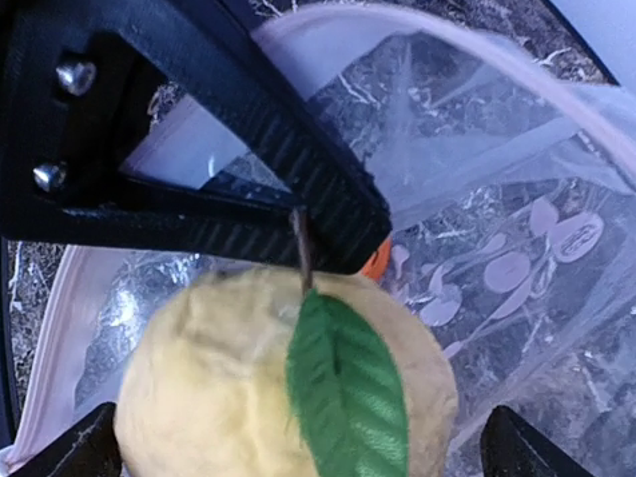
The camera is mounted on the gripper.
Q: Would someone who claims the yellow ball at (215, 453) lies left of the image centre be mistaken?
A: No.
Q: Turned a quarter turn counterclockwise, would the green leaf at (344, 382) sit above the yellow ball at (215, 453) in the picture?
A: Yes.
